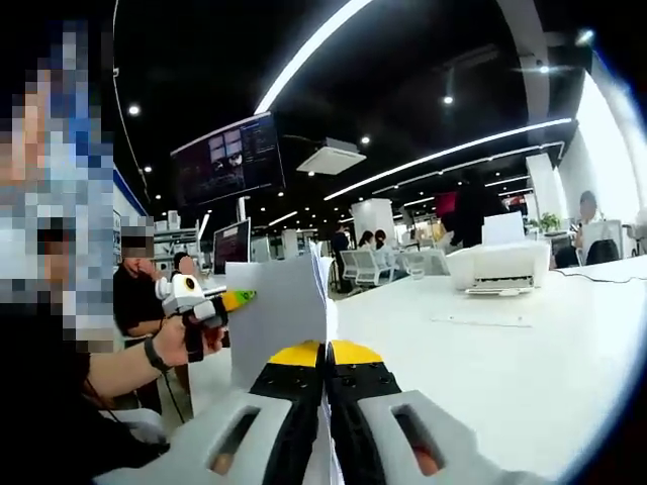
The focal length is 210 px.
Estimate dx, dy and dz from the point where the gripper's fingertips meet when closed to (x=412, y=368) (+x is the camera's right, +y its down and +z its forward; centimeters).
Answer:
(14.2, 15.6, 17.3)

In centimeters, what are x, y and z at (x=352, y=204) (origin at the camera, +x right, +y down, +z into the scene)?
(74.3, -109.5, 552.9)

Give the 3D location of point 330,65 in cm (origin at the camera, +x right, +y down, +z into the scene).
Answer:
(6.5, -200.8, 172.5)

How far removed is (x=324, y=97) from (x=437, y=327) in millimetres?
2838

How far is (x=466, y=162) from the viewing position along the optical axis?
166.32 inches

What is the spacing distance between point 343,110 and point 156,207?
16.011ft

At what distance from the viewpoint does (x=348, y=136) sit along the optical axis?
3.30 meters

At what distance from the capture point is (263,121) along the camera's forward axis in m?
0.78

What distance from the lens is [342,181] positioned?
500.5 centimetres

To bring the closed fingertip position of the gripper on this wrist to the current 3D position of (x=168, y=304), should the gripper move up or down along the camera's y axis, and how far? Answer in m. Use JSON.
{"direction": "down", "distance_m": 0.043}

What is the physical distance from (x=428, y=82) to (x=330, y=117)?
1.54 meters

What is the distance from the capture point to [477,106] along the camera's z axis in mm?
2165

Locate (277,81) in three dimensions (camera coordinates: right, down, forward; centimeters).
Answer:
(-43.2, -152.8, 150.3)

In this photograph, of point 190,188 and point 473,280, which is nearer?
point 473,280

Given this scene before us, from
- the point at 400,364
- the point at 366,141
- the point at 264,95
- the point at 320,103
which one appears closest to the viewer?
the point at 400,364

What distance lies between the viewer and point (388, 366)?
0.33 m

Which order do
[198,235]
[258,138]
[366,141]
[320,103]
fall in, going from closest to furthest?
[258,138] < [320,103] < [366,141] < [198,235]

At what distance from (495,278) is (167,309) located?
952 millimetres

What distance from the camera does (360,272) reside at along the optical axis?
3.53m

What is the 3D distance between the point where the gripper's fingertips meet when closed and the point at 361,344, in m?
0.37

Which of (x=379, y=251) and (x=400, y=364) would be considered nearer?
(x=400, y=364)

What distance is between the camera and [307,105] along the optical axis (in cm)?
241.6

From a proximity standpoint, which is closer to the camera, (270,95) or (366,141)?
(270,95)

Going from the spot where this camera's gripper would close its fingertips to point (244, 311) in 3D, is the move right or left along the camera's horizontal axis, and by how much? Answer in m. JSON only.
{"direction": "left", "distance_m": 0.130}

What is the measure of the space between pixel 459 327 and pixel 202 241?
543.7 centimetres

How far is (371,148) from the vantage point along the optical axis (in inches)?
146.14

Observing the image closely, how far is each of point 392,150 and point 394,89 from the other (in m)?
1.75
